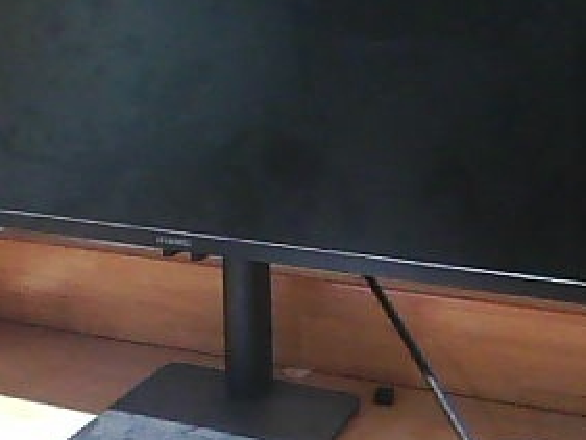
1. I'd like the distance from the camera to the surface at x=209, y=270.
roughly 0.883 metres
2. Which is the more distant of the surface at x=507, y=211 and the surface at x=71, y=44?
the surface at x=71, y=44
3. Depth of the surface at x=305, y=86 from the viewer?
roughly 0.621 metres
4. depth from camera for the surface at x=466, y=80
roughly 0.580 metres
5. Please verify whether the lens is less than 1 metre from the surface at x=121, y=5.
yes
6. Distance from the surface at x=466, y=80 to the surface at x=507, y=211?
roughly 0.079 metres
